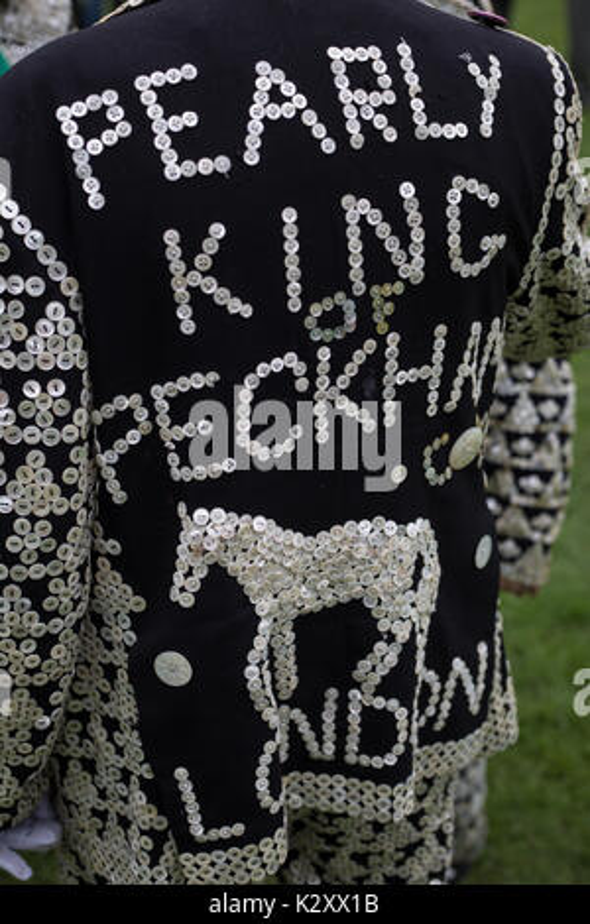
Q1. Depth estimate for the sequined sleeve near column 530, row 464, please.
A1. approx. 1.75 meters

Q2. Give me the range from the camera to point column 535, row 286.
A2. approx. 1.42 meters

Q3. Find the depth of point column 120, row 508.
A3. approx. 1.33 meters

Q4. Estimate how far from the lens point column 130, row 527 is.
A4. approx. 1.33 meters

